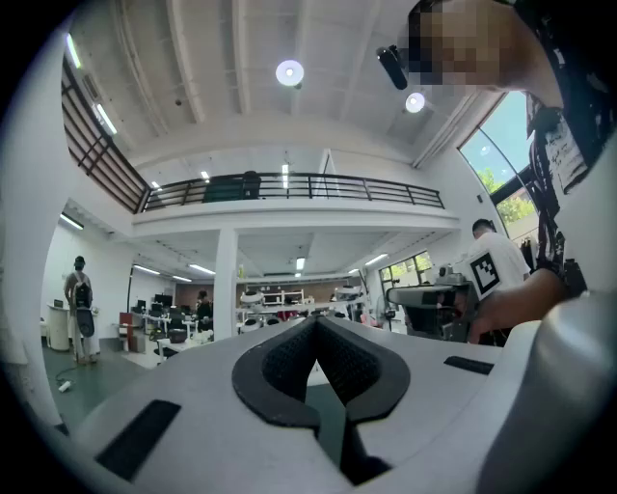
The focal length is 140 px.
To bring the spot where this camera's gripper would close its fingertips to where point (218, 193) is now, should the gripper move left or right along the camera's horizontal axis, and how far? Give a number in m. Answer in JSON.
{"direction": "left", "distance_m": 1.899}

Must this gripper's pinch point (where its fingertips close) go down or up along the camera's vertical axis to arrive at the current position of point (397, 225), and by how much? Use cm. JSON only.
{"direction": "up", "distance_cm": 45.8}

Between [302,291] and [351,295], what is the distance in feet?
16.96

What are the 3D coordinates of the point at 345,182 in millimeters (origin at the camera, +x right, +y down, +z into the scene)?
(773, -1438, 3125)

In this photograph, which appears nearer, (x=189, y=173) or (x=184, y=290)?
(x=189, y=173)

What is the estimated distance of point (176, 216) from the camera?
2.03 metres

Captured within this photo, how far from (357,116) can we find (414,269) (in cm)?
592.4

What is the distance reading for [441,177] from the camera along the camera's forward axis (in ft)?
11.13

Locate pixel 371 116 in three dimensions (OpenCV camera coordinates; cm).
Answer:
(188.6, -408.5, 349.7)

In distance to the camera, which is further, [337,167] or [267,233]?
[337,167]

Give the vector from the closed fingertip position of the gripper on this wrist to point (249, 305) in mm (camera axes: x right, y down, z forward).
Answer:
(-897, 796, 1791)

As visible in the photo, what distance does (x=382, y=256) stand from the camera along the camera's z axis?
4499 millimetres

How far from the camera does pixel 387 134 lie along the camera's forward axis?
4057 mm

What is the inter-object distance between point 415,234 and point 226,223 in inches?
195.49

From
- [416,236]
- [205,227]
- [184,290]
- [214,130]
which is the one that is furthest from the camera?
[184,290]

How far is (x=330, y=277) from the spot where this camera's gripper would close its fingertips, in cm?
220.3

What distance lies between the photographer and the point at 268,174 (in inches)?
110.95

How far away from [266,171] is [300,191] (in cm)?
376.7

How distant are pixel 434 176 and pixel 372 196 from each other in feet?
9.62

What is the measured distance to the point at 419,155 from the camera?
3580mm

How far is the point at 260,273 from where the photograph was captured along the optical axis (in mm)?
6333

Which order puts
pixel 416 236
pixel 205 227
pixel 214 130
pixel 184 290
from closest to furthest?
pixel 205 227
pixel 214 130
pixel 416 236
pixel 184 290

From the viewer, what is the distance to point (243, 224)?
219.7cm

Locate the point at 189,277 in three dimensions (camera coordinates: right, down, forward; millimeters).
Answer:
(-6112, 1581, 5967)

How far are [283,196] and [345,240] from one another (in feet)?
6.42

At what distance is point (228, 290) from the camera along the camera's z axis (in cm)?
187.3

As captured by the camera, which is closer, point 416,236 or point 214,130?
point 214,130
